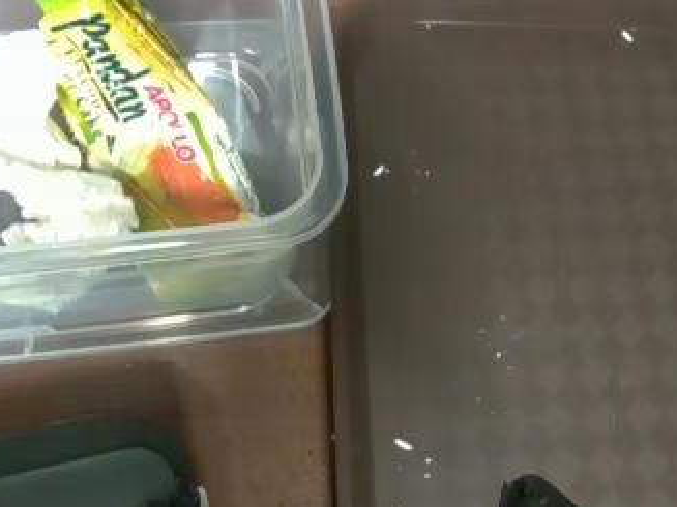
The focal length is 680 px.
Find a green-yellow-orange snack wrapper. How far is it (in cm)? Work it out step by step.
Position in the image: (145, 125)
Opposite edges: (78, 141), (188, 70)
Size in pixels = √((188 - 78)² + (141 - 70)²) = 131 px
Real size ≈ 5.2 cm
Depth = focal length · real size / size in pixels = 680 · 5.2 / 131 = 27.0 cm
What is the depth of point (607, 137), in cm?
30.3
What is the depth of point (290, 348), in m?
0.26
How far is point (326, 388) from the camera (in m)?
0.26
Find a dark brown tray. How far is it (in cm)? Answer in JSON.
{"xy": [669, 234], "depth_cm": 29.2}
